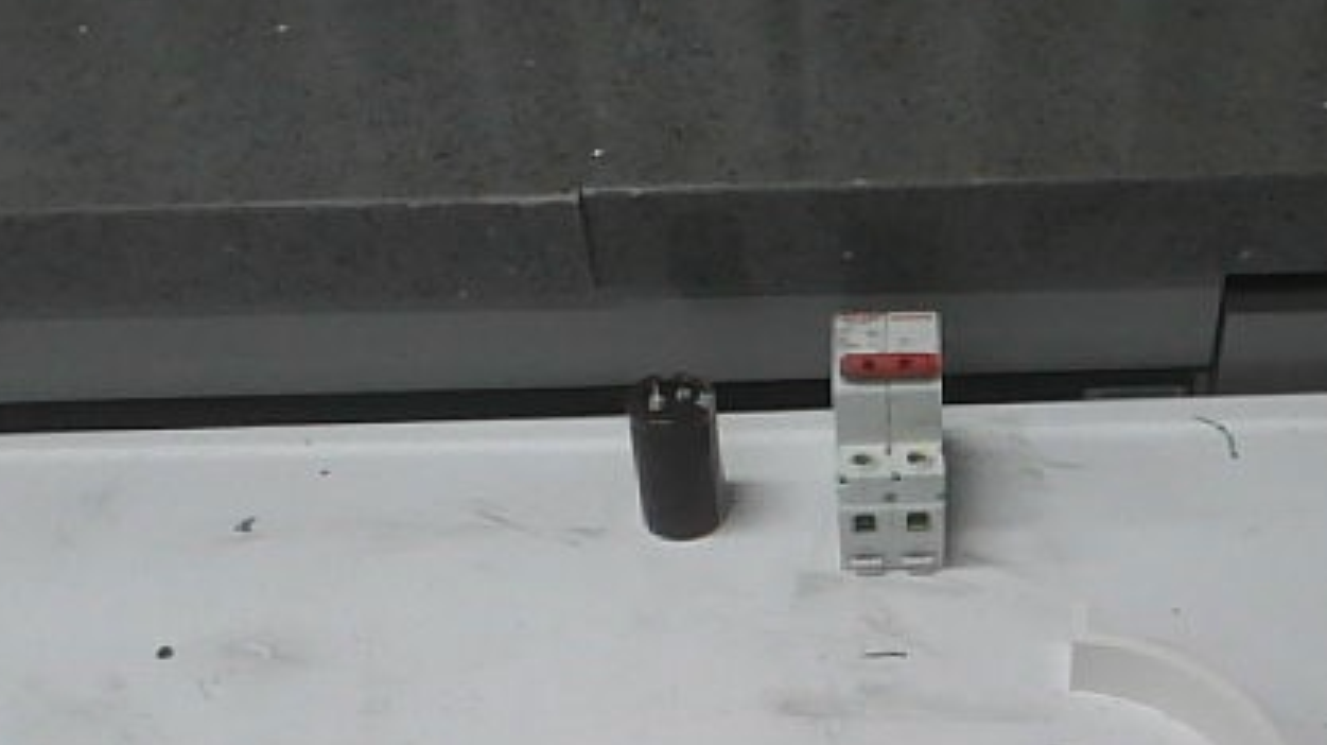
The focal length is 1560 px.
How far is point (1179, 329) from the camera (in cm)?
58.2
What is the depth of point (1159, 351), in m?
0.589
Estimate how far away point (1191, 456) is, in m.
0.565
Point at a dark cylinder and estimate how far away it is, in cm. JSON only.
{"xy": [669, 409], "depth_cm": 51.1}
